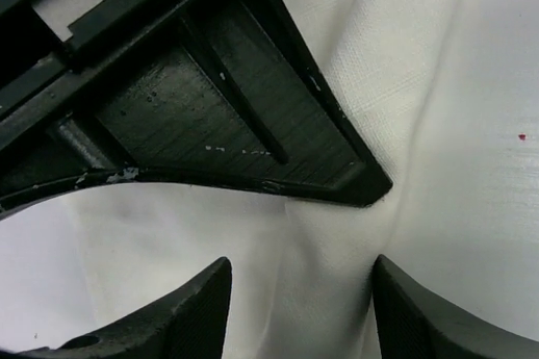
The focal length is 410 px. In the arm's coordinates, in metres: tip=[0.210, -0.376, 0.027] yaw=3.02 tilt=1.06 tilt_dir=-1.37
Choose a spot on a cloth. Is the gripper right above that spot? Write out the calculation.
Cloth: pixel (451, 60)
Spot straight below the gripper: (301, 264)
Error right in the picture ≈ 0.054 m
Error up in the picture ≈ 0.072 m
Picture right, in the arm's axes = (cos(yaw), sin(yaw)) = (cos(3.02), sin(3.02)) = (-0.993, 0.121)
Picture up, in the arm's axes = (-sin(yaw), cos(yaw)) = (-0.121, -0.993)
Move = error right · picture right + error up · picture up = 0.054 · (-0.993, 0.121) + 0.072 · (-0.121, -0.993) = (-0.062, -0.065) m
New position = tip + move = (0.210, -0.376) + (-0.062, -0.065) = (0.148, -0.441) m
Length of the move = √((-0.062)² + (-0.065)²) = 0.090 m
Lined up (within 0.02 m)? 0.090 ≥ 0.02, so no
